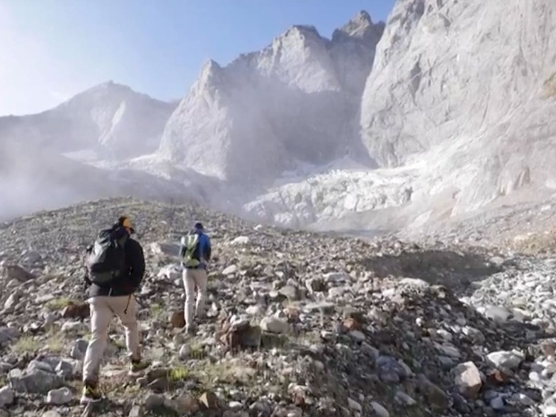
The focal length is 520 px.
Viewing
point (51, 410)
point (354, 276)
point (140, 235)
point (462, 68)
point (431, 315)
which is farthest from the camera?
point (462, 68)

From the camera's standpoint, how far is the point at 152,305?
10248 millimetres

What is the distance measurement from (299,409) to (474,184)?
44.1 metres

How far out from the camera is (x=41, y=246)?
21352mm

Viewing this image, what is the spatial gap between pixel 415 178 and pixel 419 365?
65.0m

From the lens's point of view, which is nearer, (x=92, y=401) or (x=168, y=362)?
(x=92, y=401)

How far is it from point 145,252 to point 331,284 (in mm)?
6785

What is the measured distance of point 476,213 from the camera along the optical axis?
129ft

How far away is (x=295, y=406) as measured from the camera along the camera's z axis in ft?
19.9

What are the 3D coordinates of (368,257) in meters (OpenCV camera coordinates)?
(2.98, 1.60, 17.17)

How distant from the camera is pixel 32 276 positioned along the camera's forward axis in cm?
1441

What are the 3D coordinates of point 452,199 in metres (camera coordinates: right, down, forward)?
(17.53, -0.87, 52.34)

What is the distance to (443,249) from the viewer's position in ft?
69.2

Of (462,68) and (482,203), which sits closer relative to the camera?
(482,203)

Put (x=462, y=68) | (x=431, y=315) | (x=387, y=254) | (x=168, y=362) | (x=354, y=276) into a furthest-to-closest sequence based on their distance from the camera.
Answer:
(x=462, y=68) → (x=387, y=254) → (x=354, y=276) → (x=431, y=315) → (x=168, y=362)

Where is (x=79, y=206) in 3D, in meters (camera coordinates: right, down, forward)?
(-13.60, -0.16, 35.95)

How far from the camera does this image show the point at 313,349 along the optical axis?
733cm

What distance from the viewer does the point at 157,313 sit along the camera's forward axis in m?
9.77

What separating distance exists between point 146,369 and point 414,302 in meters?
5.73

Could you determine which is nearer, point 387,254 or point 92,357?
point 92,357

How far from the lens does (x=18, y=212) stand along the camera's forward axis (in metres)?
63.0

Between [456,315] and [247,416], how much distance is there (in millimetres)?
6010

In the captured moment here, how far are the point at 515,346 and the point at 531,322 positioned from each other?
146 cm
